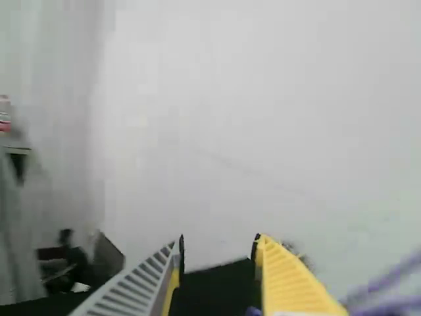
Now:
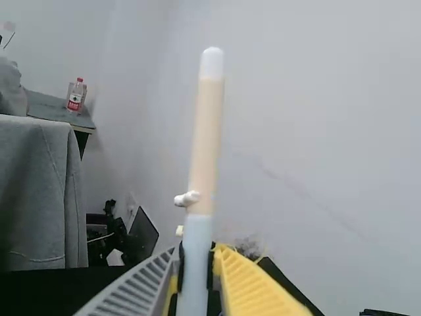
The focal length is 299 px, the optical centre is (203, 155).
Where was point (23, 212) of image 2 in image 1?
out of view
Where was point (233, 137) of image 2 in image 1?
[189, 135]
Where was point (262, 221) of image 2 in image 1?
[234, 215]
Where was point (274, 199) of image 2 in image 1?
[242, 190]
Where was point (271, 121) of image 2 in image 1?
[225, 110]
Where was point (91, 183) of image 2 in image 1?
[40, 215]
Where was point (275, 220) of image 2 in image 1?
[246, 211]
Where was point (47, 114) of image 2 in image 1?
out of view
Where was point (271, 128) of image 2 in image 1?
[226, 117]
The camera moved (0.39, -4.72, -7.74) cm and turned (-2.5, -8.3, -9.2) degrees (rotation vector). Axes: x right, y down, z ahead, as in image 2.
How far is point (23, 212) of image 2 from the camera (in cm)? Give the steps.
In image 1: out of view, so can't triangulate
Depth ≈ 70.4 cm
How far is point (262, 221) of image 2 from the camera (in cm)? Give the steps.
In image 1: (234, 215)
Lens distortion: small
Without the rotation = (234, 215) rotated by (2.5, 8.3, 9.2) degrees = (269, 211)
Parallax in y = 211 - 221 = -10 px
Pixels from centre = 211 - 155 = 56 px
Depth = (focal length × move down - pixels from centre × move ahead) / parallax = (299 × (-4.72) - 56 × (-7.74)) / (-10) = (-1411.28 - (-433.44)) / (-10) = -977.84 / (-10) = 97.8 cm
